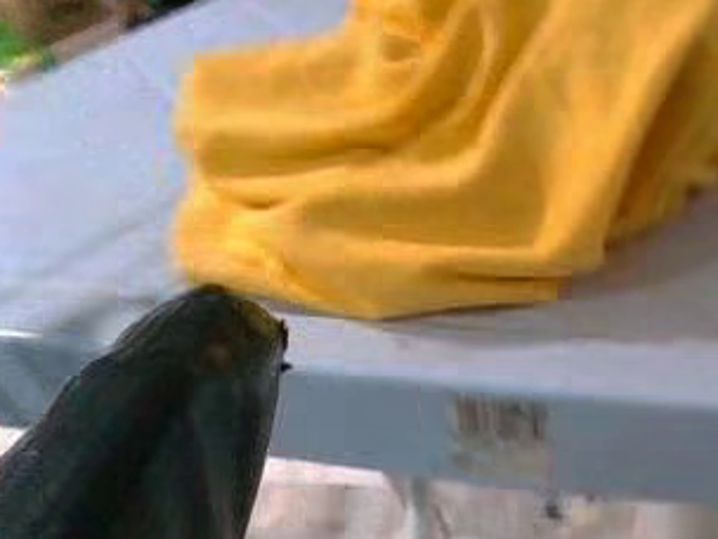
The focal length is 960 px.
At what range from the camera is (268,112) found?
381 millimetres

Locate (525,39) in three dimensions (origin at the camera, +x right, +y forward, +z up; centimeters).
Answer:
(6.0, 34.6, 8.2)

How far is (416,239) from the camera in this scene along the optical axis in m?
0.32

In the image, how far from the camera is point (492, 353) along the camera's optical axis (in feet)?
1.01

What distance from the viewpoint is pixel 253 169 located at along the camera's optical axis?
0.37 m

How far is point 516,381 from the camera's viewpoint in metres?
0.29

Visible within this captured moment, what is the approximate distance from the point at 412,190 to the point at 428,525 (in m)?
0.57

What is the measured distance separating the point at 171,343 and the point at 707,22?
27.4 centimetres

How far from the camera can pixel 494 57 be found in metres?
0.34

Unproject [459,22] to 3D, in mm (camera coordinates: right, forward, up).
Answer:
(37, 350, 88)

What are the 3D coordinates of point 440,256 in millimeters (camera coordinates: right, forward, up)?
(27, 310, 4)

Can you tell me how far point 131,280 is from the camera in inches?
14.90

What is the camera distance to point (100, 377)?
8.2 centimetres

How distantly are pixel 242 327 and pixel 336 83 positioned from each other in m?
0.29

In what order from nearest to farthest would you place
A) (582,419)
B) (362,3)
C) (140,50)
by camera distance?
(582,419), (362,3), (140,50)

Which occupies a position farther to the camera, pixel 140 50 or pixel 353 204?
pixel 140 50

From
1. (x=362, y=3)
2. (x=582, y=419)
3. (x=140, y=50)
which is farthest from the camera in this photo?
(x=140, y=50)

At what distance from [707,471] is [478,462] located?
6.9cm

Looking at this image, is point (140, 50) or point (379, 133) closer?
point (379, 133)

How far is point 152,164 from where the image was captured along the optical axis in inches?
19.71

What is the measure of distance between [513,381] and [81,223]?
226 mm

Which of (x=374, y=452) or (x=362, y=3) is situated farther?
(x=362, y=3)

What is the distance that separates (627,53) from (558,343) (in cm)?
10.2
